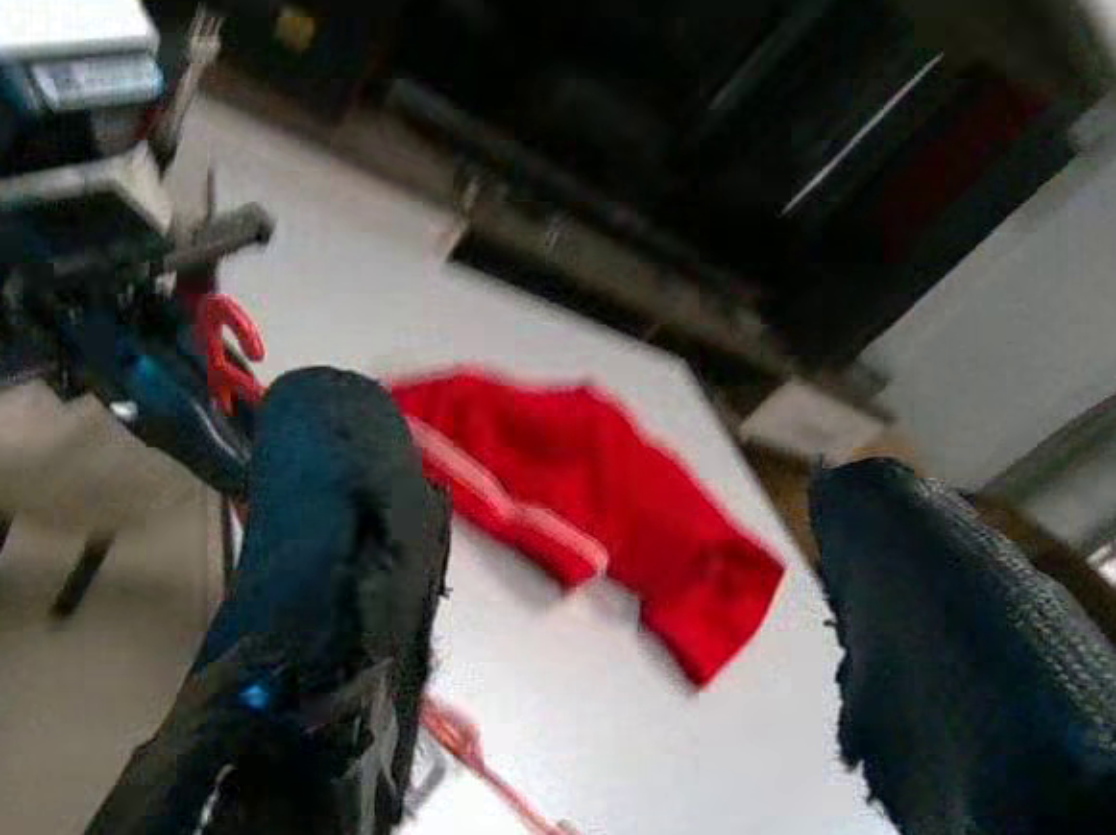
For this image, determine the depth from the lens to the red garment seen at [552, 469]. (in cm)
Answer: Maybe 64.8 cm.
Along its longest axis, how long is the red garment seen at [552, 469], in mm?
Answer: About 378 mm, I think.
